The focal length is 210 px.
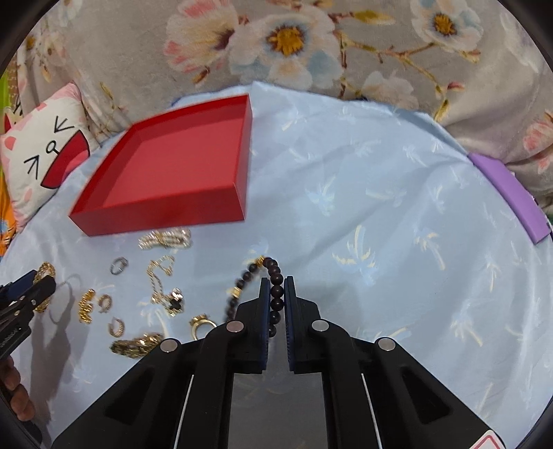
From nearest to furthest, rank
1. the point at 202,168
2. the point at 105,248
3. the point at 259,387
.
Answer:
1. the point at 259,387
2. the point at 105,248
3. the point at 202,168

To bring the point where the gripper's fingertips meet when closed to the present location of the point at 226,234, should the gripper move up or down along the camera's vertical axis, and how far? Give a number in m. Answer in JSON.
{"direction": "up", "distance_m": 0.034}

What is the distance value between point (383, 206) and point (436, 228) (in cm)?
6.9

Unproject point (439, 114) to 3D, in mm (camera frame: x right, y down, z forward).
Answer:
(338, -246, 301)

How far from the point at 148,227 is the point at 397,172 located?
318mm

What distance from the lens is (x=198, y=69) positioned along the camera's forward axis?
0.335 metres

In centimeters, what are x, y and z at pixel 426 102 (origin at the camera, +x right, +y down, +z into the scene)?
(31.1, -27.1, 30.5)

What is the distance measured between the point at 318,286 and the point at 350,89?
40.2 cm

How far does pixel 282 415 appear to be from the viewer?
0.326 ft

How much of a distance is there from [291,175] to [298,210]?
5.8 centimetres

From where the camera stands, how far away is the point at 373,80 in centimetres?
31.6

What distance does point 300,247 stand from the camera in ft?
0.617

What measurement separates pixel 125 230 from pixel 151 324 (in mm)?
128

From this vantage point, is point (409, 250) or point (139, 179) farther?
point (139, 179)

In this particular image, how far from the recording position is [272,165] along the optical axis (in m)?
0.268

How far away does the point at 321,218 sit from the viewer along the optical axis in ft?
0.687

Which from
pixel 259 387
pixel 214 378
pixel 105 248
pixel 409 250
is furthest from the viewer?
pixel 105 248

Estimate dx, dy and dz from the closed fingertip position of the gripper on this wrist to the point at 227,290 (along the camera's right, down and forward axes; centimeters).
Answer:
(-4.2, 1.0, 3.5)

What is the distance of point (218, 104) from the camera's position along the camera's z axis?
12.49 inches

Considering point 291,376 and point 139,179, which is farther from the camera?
point 139,179

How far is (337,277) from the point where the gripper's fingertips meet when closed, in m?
0.056

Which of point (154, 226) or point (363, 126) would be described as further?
point (363, 126)

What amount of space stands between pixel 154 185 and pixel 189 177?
0.185 ft

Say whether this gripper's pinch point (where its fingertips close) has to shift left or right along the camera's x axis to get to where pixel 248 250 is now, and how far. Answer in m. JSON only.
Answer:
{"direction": "left", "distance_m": 0.027}

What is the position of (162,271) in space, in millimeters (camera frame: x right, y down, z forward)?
(-108, 37, 178)

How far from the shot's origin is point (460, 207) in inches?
8.28

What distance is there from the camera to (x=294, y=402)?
4.14 inches
